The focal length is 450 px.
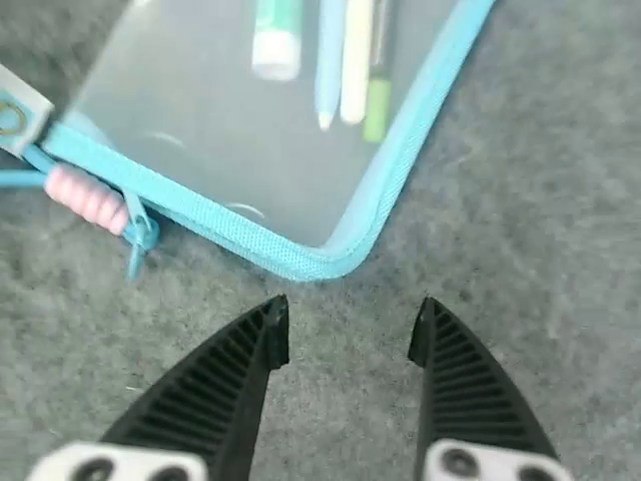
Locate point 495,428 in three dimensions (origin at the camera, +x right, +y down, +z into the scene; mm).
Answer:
(31, 35, 84)

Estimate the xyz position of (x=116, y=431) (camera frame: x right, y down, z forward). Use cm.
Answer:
(-3.8, 3.4, 8.0)

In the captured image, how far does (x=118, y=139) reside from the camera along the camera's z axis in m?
0.183

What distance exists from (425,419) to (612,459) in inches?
7.80

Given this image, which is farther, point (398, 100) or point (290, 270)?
point (398, 100)

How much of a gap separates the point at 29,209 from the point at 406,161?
0.153 meters

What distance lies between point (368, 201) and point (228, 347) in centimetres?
9.6

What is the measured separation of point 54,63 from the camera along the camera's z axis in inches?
7.02

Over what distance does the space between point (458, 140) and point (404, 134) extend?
0.033m

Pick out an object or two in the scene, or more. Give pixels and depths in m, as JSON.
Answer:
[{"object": "pink coil", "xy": [91, 196], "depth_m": 0.174}]

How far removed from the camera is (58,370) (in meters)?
0.181

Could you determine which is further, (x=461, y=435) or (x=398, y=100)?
(x=398, y=100)

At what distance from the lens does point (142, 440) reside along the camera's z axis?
0.261 ft

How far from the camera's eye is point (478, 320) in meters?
0.212

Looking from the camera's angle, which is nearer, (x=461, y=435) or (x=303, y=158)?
(x=461, y=435)

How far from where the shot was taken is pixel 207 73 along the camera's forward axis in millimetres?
189

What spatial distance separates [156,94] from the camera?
0.185 m

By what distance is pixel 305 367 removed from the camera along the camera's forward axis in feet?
0.650
